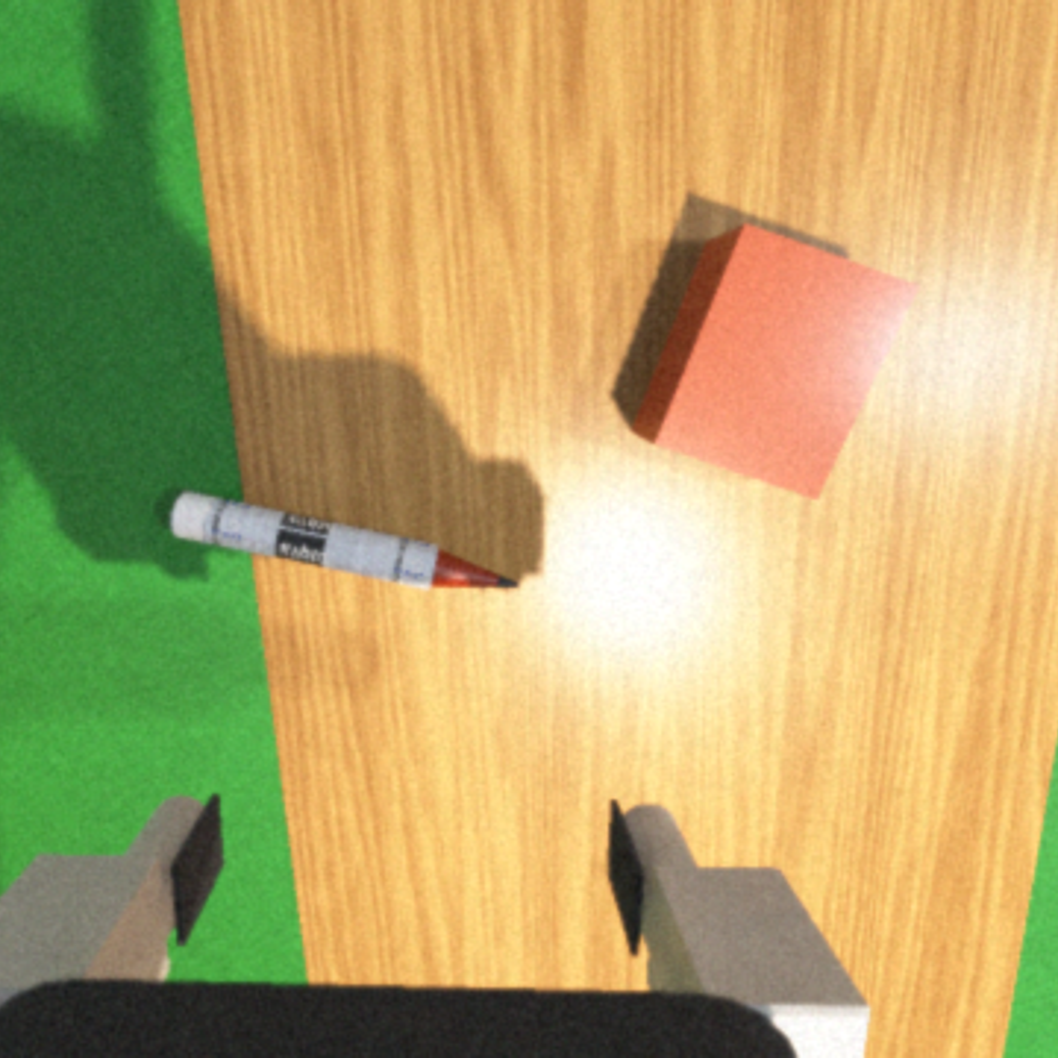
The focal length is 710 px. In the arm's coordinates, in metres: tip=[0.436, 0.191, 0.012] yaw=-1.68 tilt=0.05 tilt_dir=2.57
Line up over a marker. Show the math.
Marker: at (327, 545)
Where the gripper would land: (437, 646)
Gap right in the image ≈ -0.038 m
Gap up in the image ≈ 0.043 m
Image right, in the arm's axes = (cos(yaw), sin(yaw)) = (cos(-1.68), sin(-1.68)) = (-0.109, -0.994)
Image up, in the arm's axes = (-sin(yaw), cos(yaw)) = (0.994, -0.109)
Move = gap right · image right + gap up · image up = -0.038 · (-0.109, -0.994) + 0.043 · (0.994, -0.109) = (0.047, 0.033) m
Target = tip + move = (0.436, 0.191) + (0.047, 0.033) = (0.483, 0.224) m
Length of the move = √(0.047² + 0.033²) = 0.057 m
Lined up already (within 0.02 m)? 0.057 ≥ 0.02, so no
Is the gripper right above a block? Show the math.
Block: at (771, 357)
Where the gripper would land: (437, 646)
Gap right in the image ≈ 0.097 m
Gap up in the image ≈ 0.107 m
Image right, in the arm's axes = (cos(yaw), sin(yaw)) = (cos(-1.68), sin(-1.68)) = (-0.109, -0.994)
Image up, in the arm's axes = (-sin(yaw), cos(yaw)) = (0.994, -0.109)
Move = gap right · image right + gap up · image up = 0.097 · (-0.109, -0.994) + 0.107 · (0.994, -0.109) = (0.096, -0.108) m
Target = tip + move = (0.436, 0.191) + (0.096, -0.108) = (0.532, 0.083) m
Length of the move = √(0.096² + (-0.108)²) = 0.144 m
Lined up (within 0.02 m)? 0.144 ≥ 0.02, so no
